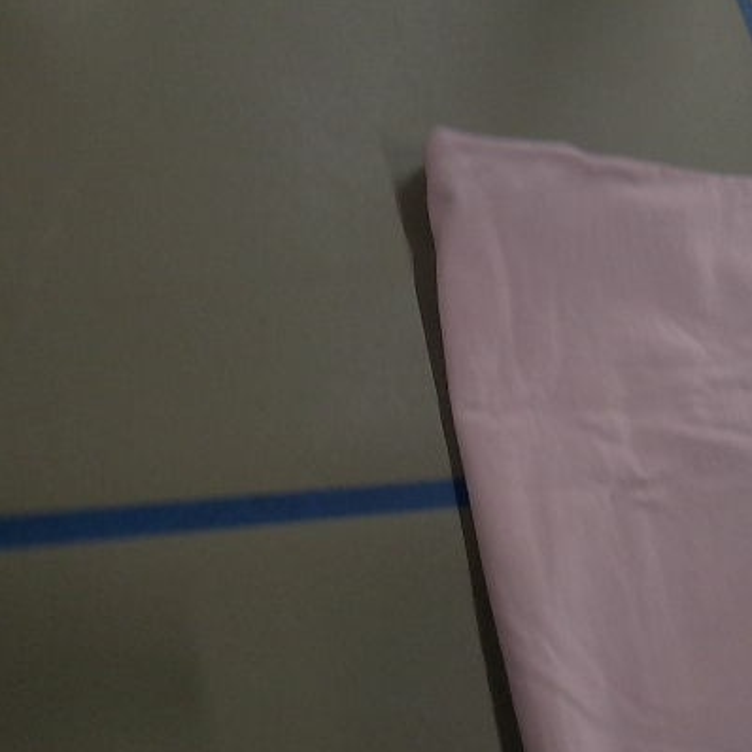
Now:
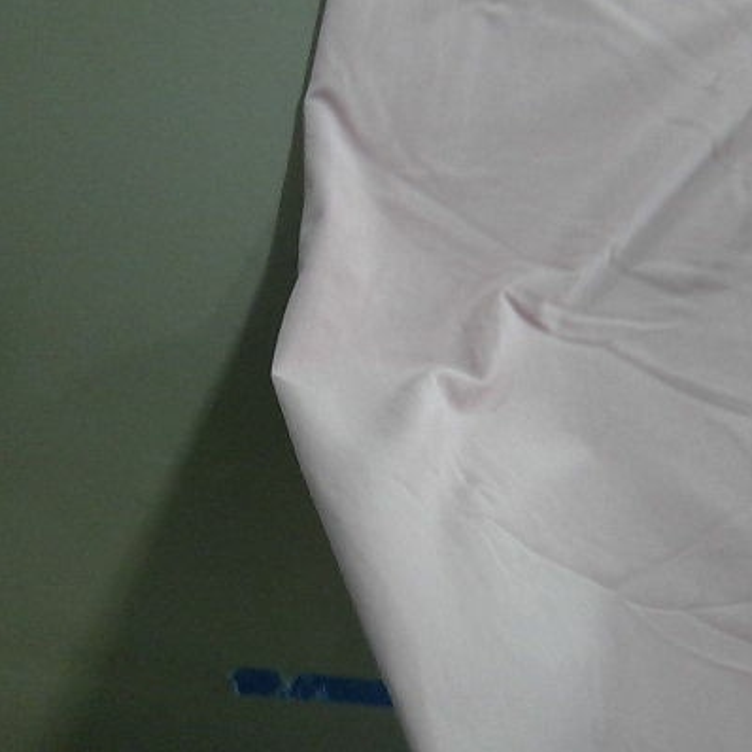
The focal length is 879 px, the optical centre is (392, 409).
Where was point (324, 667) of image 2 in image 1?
out of view
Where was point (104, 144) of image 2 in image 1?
out of view
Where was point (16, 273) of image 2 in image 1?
out of view
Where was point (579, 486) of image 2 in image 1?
out of view
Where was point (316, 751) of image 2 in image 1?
out of view
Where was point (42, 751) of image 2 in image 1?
out of view
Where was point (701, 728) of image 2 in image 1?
out of view
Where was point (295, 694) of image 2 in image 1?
out of view
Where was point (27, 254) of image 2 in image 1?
out of view
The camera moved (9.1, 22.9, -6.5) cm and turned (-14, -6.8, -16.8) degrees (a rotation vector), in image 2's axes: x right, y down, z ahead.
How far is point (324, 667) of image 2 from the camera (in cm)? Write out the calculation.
Same point in image 1: out of view, so can't triangulate
Estimated depth ~ 33.6 cm
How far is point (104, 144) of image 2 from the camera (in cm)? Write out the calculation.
Same point in image 1: out of view, so can't triangulate
Estimated depth ~ 31.9 cm
